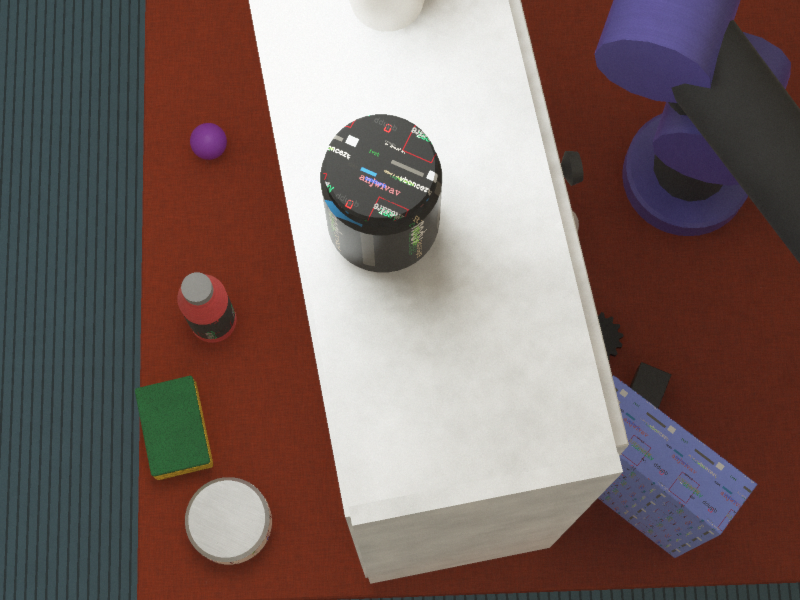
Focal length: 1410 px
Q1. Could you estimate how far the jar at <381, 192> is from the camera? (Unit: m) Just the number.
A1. 0.89

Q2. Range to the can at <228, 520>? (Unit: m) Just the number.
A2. 1.41

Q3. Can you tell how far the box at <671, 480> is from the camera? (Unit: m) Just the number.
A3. 1.24

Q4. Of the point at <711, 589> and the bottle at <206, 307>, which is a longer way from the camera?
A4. point at <711, 589>

